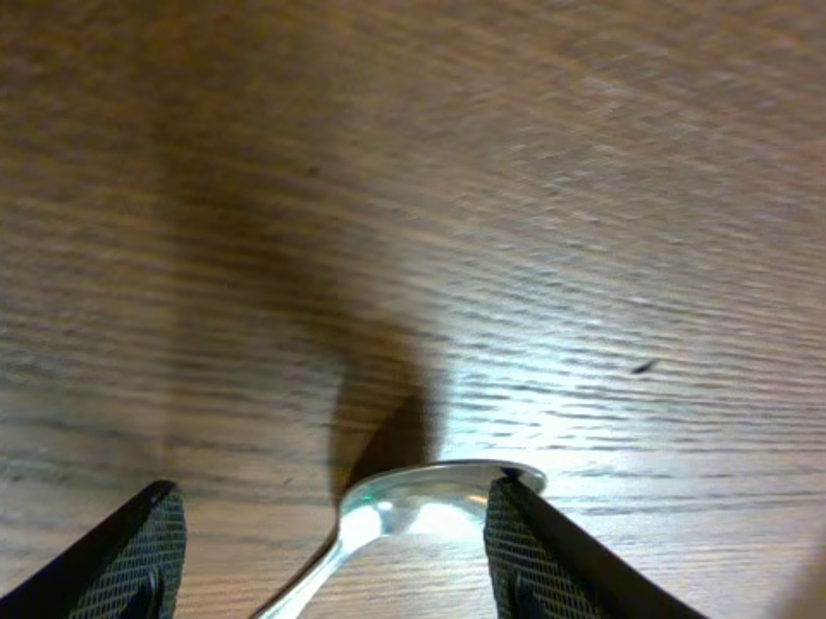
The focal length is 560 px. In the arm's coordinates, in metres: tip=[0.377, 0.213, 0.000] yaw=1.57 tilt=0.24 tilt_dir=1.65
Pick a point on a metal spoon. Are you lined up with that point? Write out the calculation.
Metal spoon: pixel (419, 499)
Spot straight below the gripper: (320, 467)
Error right in the picture ≈ 0.020 m
Error up in the picture ≈ -0.012 m
Picture right, in the arm's axes = (cos(yaw), sin(yaw)) = (cos(1.57), sin(1.57)) = (0.001, 1.000)
Picture up, in the arm's axes = (-sin(yaw), cos(yaw)) = (-1.000, 0.001)
Move = error right × picture right + error up × picture up = 0.020 × (0.001, 1.000) + (-0.012) × (-1.000, 0.001) = (0.012, 0.020) m
New position = tip + move = (0.377, 0.213) + (0.012, 0.020) = (0.389, 0.233) m
Distance to move = √(0.012² + 0.020²) = 0.023 m
Lined up (within 0.02 m)? 0.023 ≥ 0.02, so no
